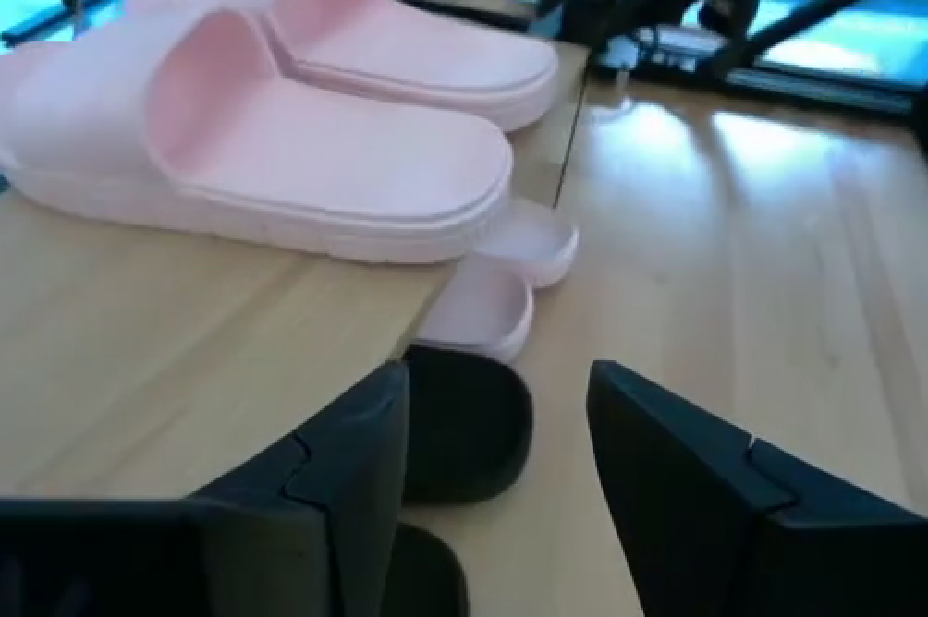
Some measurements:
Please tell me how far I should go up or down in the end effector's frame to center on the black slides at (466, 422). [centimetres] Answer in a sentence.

You'd move 12.3 centimetres down.

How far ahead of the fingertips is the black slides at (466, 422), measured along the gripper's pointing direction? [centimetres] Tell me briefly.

18.5 centimetres or so.

